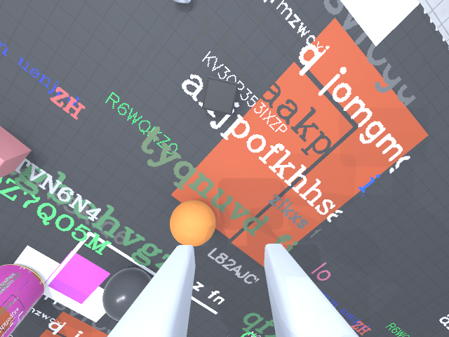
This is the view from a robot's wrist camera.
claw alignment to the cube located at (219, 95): Left: 6mm and up: 61mm.
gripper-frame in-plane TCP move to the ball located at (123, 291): Left: 93mm and down: 106mm.
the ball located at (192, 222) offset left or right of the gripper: Left: 28mm.
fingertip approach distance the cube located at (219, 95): 92mm.
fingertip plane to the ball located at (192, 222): 77mm.
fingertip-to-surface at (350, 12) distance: 186mm.
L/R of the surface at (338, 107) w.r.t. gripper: Right.
